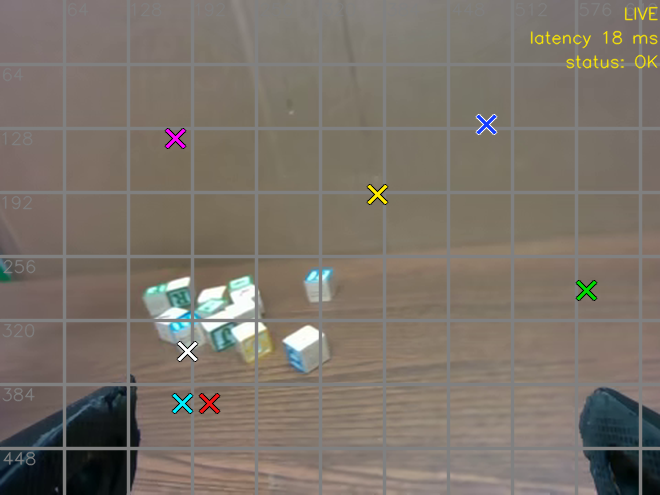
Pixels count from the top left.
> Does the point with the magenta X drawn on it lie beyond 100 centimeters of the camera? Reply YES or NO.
NO
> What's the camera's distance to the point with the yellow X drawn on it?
roughly 63.0 centimeters
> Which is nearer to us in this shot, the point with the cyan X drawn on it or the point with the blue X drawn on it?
the point with the cyan X drawn on it
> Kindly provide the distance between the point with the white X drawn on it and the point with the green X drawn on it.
roughly 44.3 centimeters
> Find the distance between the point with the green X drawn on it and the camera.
roughly 44.2 centimeters
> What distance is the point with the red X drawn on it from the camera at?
roughly 42.7 centimeters
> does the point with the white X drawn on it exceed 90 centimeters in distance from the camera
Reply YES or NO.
NO
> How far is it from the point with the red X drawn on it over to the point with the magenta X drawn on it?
roughly 43.8 centimeters
